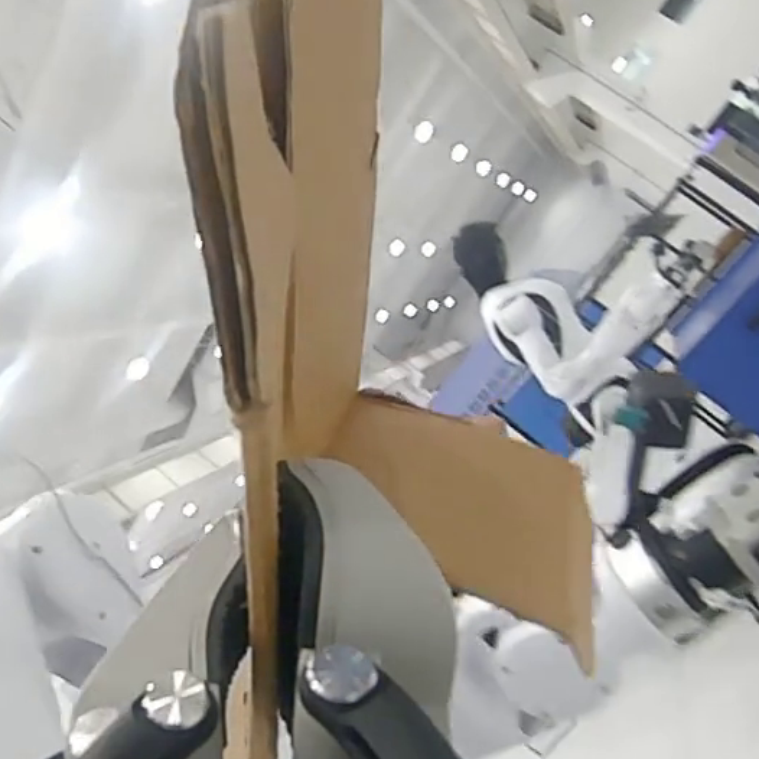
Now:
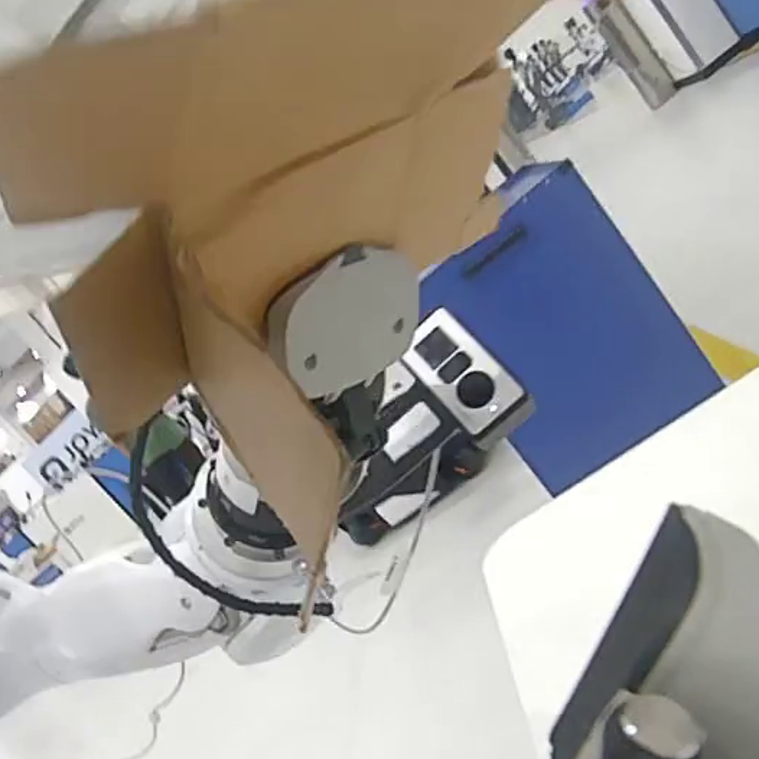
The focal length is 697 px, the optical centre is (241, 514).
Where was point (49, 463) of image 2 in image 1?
hidden
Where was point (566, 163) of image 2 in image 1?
out of view
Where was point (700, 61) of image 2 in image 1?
out of view
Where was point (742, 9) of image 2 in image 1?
out of view
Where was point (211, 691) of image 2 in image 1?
out of view
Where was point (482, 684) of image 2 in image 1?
out of view
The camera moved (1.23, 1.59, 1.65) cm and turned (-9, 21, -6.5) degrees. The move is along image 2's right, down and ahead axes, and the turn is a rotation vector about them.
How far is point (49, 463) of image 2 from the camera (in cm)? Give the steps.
Same point in image 1: hidden, so can't triangulate
Depth ~ 531.3 cm
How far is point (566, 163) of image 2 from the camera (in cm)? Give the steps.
Same point in image 1: out of view, so can't triangulate
Depth ~ 125.4 cm
